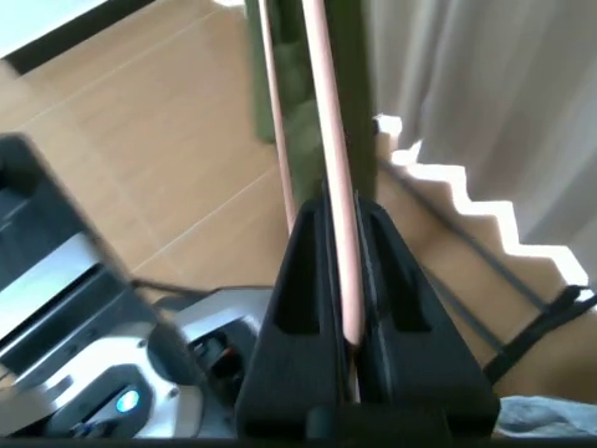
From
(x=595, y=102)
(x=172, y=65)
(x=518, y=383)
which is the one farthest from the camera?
(x=172, y=65)

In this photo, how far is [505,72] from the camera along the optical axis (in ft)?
2.482

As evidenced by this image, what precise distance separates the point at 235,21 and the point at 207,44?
0.146 meters

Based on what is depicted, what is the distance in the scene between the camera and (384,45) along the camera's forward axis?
0.909m

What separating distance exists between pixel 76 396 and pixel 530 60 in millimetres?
829

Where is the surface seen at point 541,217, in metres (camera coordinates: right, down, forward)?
(0.618, -0.017, 0.999)

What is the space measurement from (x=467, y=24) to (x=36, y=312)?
0.818m

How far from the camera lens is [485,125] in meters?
0.877

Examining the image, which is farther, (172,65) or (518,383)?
(172,65)

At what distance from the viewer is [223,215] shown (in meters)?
1.200

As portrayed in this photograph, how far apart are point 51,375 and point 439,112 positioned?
930 millimetres

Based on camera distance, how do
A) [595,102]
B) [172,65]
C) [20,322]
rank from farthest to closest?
[172,65]
[595,102]
[20,322]

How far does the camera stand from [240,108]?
53.31 inches

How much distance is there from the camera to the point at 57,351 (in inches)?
16.51

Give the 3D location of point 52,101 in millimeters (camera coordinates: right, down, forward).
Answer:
(-900, -450, 1499)

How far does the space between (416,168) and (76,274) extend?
957 mm

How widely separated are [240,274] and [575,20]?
0.903 m

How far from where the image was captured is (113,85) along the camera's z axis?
1488mm

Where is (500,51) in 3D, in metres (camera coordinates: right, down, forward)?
(0.380, -0.324, 0.742)

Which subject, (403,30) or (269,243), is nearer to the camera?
(403,30)

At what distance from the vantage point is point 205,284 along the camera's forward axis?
1.129 metres

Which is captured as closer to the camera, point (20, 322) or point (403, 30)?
point (20, 322)

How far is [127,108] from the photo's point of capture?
1.429 m
